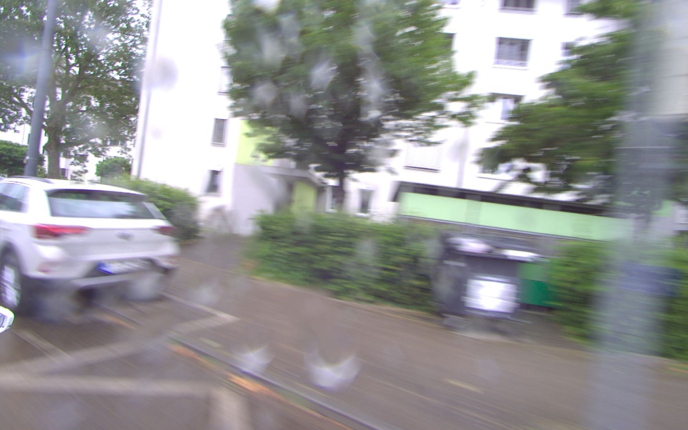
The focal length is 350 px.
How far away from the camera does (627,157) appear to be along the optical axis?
288 inches

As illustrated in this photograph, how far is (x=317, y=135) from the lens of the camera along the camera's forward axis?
28.1 feet

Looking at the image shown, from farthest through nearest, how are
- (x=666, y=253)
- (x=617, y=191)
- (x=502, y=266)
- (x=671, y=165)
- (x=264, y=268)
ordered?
(x=617, y=191) → (x=264, y=268) → (x=666, y=253) → (x=502, y=266) → (x=671, y=165)

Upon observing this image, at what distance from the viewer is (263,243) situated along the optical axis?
808 centimetres

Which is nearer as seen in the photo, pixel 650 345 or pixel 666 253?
pixel 650 345

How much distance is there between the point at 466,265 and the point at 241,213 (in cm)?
1307

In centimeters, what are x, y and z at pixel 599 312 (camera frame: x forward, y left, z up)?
(575, -412, -137)

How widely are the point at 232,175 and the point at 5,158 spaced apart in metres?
32.6

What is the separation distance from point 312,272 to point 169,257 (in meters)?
2.63

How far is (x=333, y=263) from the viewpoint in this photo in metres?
6.53

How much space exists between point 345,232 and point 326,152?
3598mm

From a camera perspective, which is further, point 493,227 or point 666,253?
point 493,227

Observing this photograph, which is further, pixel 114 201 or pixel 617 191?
pixel 617 191

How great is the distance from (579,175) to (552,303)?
3.24 meters

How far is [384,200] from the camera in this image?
17.9 meters

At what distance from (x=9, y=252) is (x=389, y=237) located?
209 inches

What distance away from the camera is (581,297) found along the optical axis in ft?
20.3

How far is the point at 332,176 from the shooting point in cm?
920

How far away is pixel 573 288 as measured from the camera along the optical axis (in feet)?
19.5

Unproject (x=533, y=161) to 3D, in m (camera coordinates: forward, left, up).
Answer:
(9.81, -5.20, 1.70)

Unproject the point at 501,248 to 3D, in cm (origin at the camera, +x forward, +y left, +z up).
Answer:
(524, -231, -33)

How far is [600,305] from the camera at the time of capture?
5732mm

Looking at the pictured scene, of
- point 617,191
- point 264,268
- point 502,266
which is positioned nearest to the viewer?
point 502,266
